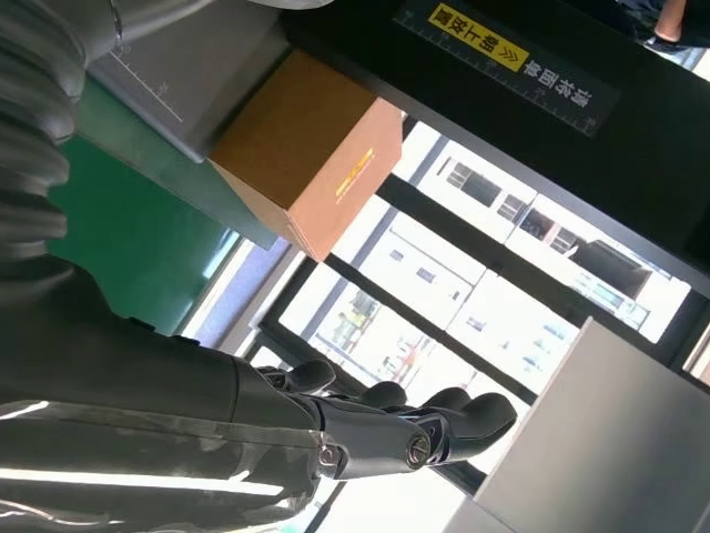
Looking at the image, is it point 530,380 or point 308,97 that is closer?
point 308,97

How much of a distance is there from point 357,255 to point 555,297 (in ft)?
4.041

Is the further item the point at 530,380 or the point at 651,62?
the point at 530,380

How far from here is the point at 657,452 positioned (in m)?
2.469

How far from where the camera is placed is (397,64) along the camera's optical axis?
438mm

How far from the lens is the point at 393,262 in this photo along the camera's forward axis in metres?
3.002

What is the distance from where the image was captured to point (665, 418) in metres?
2.485

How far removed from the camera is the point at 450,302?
2.899m

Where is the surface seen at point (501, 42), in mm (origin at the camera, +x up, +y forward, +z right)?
(203, 425, 134)

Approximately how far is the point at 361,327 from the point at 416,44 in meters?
2.627

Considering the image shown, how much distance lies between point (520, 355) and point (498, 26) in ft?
8.567

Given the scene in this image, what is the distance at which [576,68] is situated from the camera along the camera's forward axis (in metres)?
0.409

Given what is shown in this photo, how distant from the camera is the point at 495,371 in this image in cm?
278.4

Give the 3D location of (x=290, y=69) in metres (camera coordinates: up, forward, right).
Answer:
(0.211, 0.518, -0.068)

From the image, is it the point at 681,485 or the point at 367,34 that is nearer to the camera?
the point at 367,34

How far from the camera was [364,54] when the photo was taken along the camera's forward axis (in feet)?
1.460

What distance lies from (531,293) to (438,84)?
2.587 m

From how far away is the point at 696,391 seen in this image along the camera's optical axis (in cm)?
247.4

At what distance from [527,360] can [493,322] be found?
29.8 cm

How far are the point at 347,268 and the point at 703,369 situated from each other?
2117 millimetres

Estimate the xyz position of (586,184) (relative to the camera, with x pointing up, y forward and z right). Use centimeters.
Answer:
(6.9, 39.1, 19.6)
